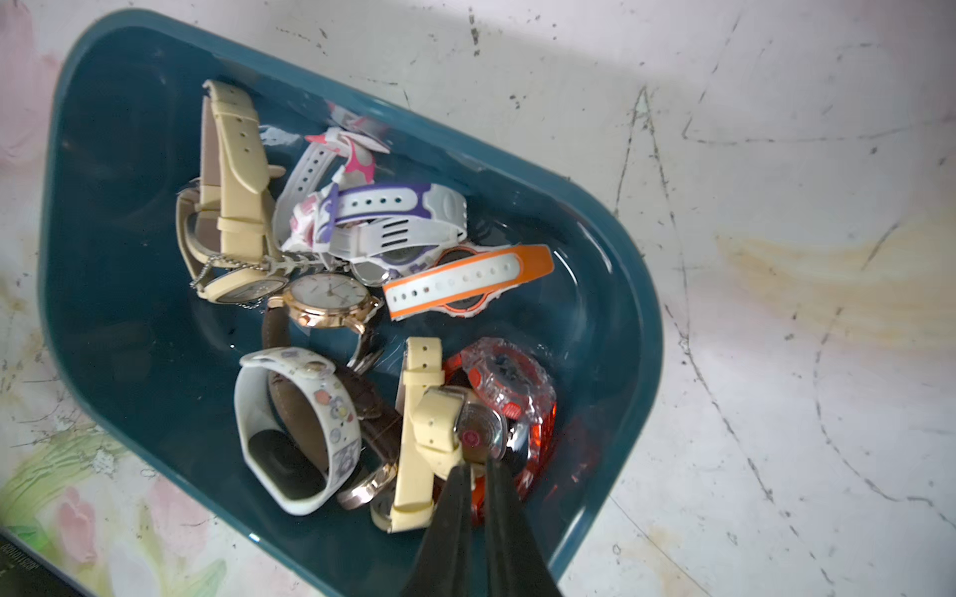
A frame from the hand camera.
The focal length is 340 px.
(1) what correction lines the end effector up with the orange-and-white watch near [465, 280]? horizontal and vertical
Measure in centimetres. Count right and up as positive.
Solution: -0.4, 3.5
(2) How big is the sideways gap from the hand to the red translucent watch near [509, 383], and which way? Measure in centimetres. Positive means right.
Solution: 1.3
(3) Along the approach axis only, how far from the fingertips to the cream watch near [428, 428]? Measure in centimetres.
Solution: 1.9
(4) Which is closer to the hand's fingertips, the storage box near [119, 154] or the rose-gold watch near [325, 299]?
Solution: rose-gold watch
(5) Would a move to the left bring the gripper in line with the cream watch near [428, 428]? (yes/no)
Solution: yes
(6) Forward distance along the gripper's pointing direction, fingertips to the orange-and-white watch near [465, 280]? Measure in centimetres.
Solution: 5.4
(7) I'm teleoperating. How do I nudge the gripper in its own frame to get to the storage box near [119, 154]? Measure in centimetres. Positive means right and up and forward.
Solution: -16.6, 7.2, 10.2
